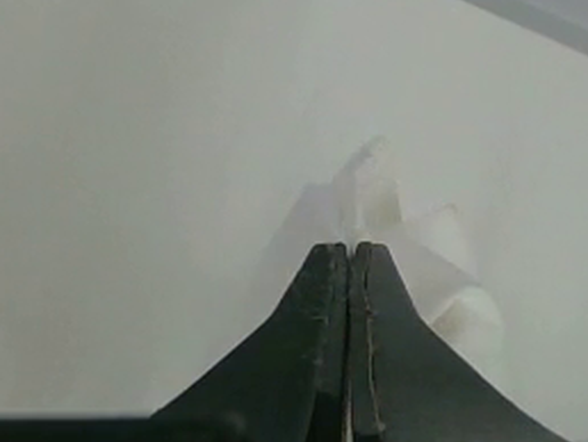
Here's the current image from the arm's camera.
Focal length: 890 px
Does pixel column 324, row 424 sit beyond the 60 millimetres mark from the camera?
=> yep
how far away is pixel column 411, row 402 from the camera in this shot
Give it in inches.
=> 3.3 inches
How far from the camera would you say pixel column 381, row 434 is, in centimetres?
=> 7.4 centimetres
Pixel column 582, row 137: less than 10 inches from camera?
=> nope
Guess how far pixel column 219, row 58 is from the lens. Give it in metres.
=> 0.563 metres
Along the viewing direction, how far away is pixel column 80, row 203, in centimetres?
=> 51.4 centimetres
